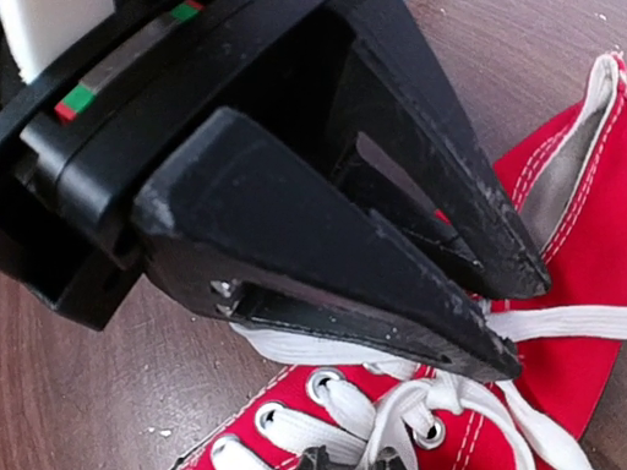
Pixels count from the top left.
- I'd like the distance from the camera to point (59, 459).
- 5.7 inches
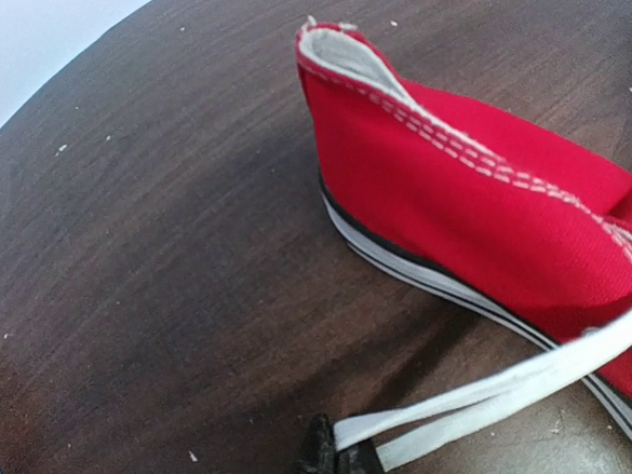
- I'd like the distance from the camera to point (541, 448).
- 3.5 inches
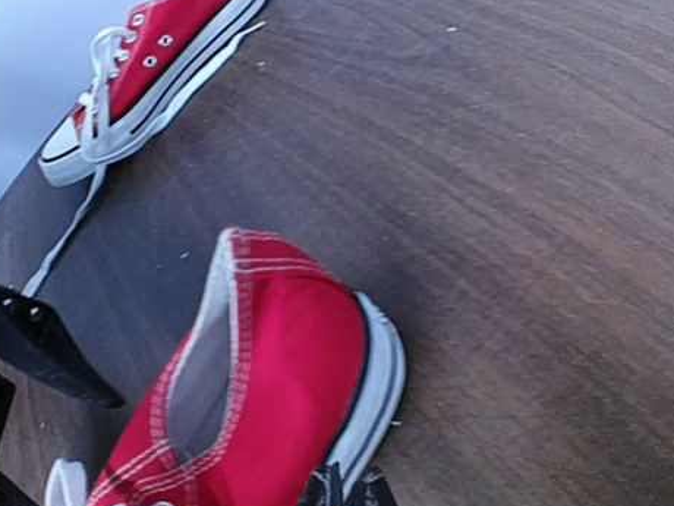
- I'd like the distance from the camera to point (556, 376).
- 6.1 inches
